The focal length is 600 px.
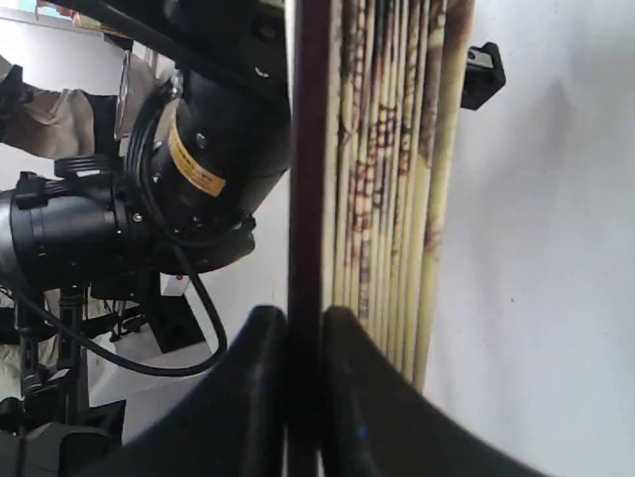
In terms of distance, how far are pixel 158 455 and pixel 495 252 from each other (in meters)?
0.220

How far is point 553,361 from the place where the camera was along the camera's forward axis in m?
0.233

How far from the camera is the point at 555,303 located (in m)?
0.232

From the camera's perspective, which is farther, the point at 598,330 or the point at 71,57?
the point at 71,57

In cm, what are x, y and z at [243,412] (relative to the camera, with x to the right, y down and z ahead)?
(-0.9, 2.2, 7.7)

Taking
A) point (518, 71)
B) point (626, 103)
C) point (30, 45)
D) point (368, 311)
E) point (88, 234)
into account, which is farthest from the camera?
point (30, 45)

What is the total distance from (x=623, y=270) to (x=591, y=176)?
0.036 metres

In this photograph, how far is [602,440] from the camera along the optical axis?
0.695ft

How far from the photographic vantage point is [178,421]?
0.075 metres

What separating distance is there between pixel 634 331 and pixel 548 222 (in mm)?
52

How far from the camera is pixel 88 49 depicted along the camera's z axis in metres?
3.374

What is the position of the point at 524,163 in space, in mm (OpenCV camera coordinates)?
(86, -31, 249)

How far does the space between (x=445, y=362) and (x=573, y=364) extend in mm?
78

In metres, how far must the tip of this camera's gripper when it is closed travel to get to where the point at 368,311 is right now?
0.028

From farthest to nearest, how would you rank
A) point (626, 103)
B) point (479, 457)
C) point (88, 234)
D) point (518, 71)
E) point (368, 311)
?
point (88, 234)
point (518, 71)
point (626, 103)
point (368, 311)
point (479, 457)

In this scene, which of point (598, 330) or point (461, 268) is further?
point (461, 268)

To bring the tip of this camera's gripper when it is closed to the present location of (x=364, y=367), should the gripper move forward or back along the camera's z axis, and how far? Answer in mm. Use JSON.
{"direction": "back", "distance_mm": 32}

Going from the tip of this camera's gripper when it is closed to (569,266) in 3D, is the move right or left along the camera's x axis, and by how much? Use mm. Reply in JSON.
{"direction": "right", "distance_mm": 97}

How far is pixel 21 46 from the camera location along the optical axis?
326.4 centimetres

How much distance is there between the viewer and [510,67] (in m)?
0.258

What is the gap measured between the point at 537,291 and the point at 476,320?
0.040 m

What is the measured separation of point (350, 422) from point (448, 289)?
22.3cm

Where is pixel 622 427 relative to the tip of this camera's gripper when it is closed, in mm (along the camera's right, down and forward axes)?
(104, 39, 82)

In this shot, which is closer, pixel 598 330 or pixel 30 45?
pixel 598 330

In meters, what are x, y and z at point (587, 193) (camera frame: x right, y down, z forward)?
(0.098, -0.016, 0.220)

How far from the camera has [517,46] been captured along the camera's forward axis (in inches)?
10.03

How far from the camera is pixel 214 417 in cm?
7.5
